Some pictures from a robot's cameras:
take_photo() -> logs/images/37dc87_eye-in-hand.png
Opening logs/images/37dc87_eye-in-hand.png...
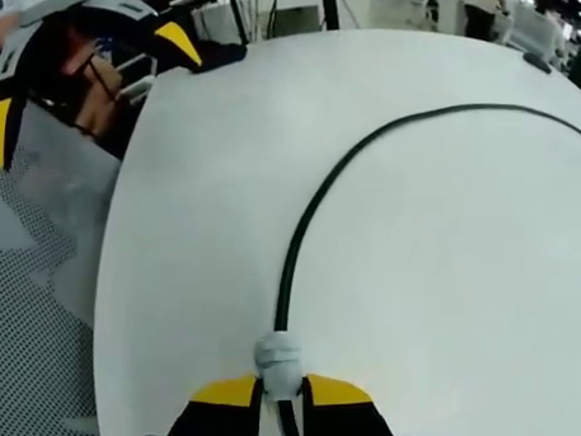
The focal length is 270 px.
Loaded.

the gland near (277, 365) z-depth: 4.3 in
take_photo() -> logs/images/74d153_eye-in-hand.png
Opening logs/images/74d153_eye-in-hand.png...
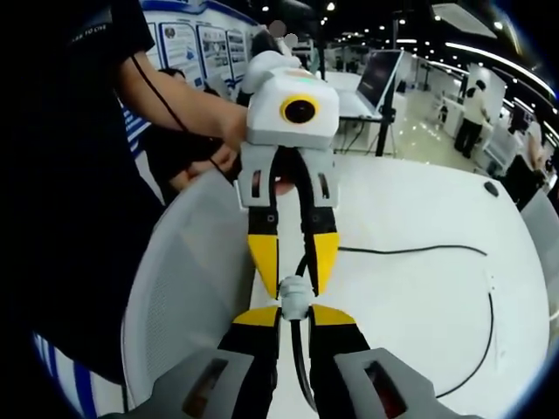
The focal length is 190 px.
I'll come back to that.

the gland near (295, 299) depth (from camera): 4.5 in
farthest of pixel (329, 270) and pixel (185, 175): pixel (185, 175)
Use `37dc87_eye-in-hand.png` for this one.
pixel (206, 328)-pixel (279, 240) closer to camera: pixel (206, 328)
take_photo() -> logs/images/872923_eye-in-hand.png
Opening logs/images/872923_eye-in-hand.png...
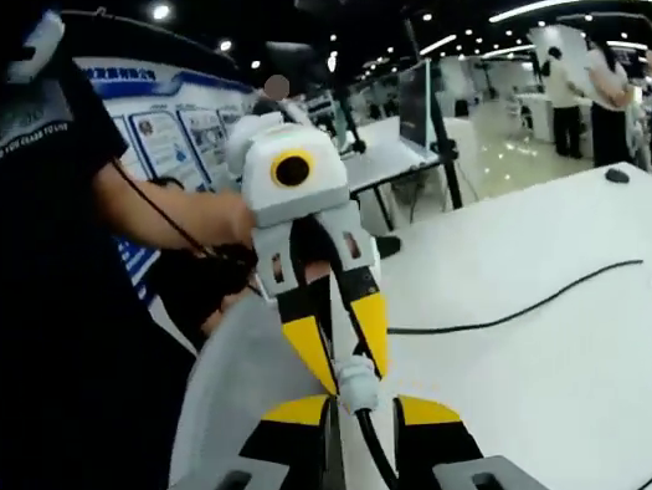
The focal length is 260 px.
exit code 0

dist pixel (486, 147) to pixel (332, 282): 156.2 in
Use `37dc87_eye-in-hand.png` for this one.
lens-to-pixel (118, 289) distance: 6.2 in
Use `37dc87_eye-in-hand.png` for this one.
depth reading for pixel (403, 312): 5.1 in
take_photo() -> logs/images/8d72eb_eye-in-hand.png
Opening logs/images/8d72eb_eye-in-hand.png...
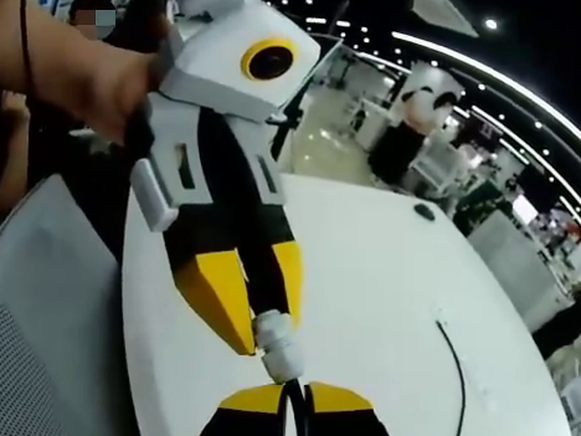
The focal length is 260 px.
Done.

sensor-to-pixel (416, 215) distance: 35.0 in
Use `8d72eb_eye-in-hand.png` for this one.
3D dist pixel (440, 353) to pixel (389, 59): 251.0 in
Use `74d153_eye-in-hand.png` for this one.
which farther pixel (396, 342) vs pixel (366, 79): pixel (366, 79)
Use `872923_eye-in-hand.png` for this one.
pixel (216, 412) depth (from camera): 9.3 in
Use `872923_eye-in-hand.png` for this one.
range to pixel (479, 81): 159.3 in
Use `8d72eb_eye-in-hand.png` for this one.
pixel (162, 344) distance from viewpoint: 10.2 in
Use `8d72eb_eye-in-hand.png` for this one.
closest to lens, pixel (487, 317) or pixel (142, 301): pixel (142, 301)
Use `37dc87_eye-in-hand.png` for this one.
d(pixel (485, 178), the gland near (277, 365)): 8.3 in
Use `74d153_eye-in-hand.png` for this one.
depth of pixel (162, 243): 8.9 in
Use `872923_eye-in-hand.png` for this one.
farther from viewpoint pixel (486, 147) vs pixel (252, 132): pixel (486, 147)
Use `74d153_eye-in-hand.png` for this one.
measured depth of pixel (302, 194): 6.5 in
